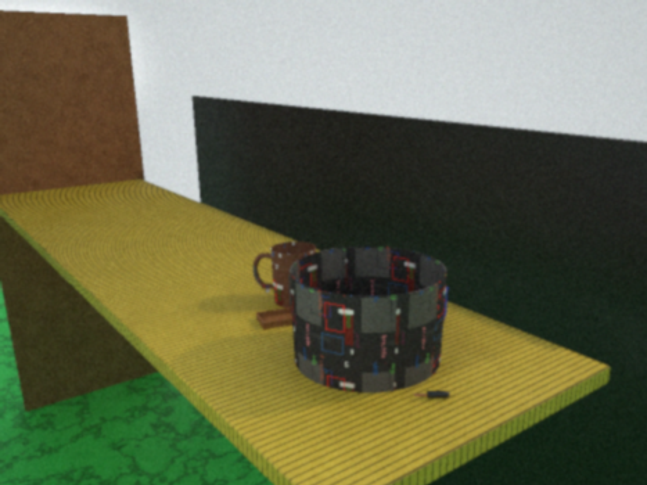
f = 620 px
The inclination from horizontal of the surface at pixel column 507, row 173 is 90 deg.
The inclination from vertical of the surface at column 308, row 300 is 1 deg.
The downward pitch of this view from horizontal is 16 deg.
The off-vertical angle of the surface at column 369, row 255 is 1 deg.
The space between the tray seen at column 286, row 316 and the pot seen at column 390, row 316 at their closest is 5.0cm.
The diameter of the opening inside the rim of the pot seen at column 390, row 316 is 22.7cm.
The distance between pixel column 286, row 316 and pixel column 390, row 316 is 33.3cm.
